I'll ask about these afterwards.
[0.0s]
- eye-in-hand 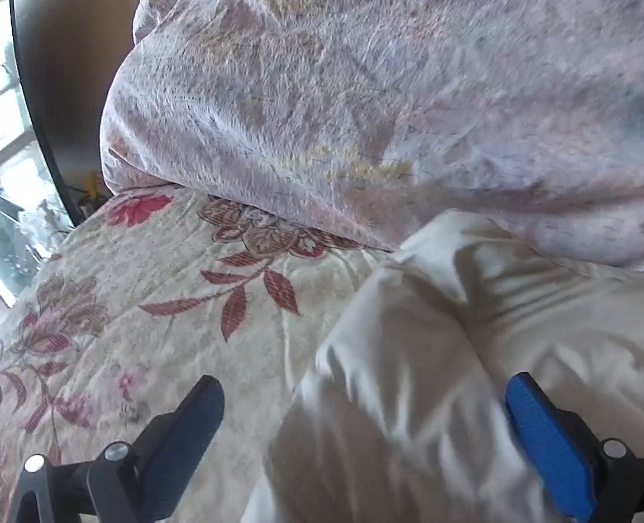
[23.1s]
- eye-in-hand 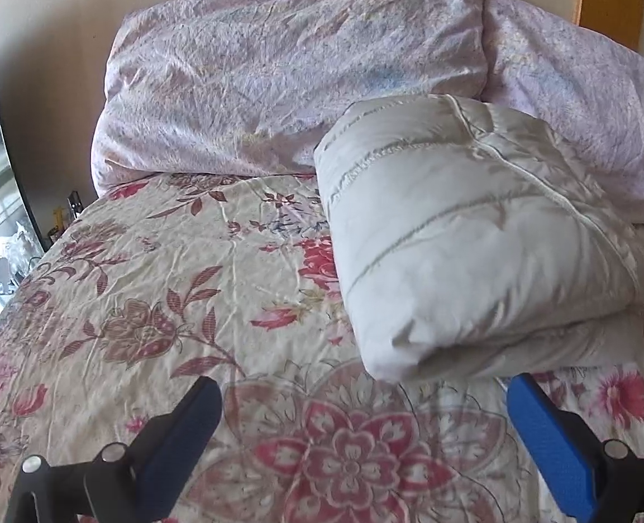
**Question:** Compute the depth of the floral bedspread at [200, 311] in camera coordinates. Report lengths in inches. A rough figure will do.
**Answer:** Approximately 11 inches

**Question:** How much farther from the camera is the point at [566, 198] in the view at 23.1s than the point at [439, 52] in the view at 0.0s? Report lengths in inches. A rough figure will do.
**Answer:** 1 inch

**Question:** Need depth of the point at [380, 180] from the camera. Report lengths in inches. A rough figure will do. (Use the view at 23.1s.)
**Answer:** Approximately 10 inches

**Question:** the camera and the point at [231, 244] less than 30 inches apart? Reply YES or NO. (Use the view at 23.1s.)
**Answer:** YES

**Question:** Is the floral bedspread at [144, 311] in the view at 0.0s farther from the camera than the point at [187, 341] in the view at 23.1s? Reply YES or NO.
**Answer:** NO

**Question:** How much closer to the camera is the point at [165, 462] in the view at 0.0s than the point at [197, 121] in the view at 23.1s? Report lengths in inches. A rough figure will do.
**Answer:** 15 inches

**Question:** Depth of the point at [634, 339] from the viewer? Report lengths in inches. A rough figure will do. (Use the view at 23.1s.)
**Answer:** Approximately 8 inches

